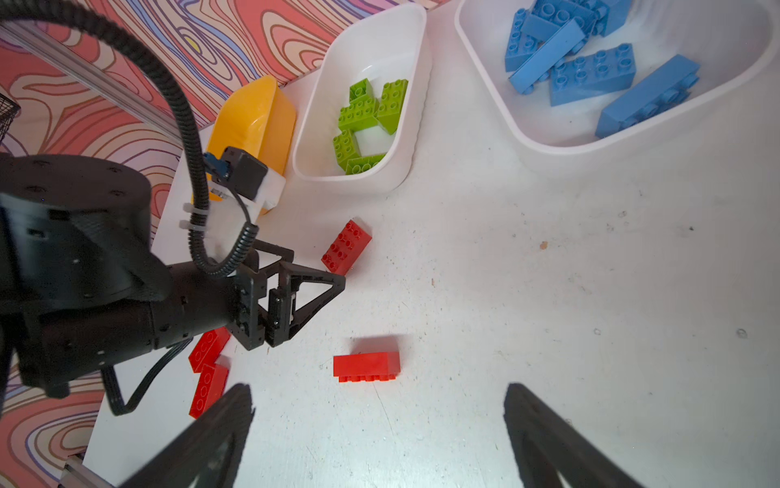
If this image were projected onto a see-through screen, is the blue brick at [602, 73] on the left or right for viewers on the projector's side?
right
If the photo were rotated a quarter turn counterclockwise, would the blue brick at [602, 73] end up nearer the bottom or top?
top
